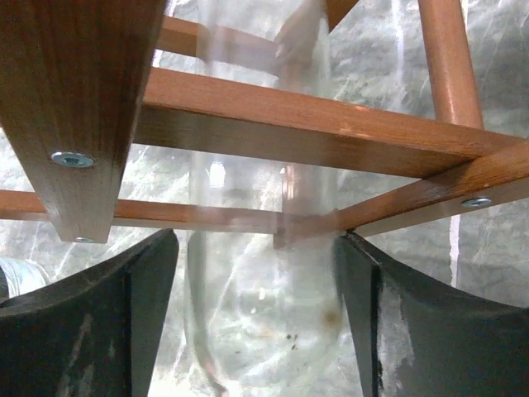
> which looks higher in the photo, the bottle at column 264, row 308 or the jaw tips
the jaw tips
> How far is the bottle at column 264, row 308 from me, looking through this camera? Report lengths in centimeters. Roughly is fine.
12 centimeters
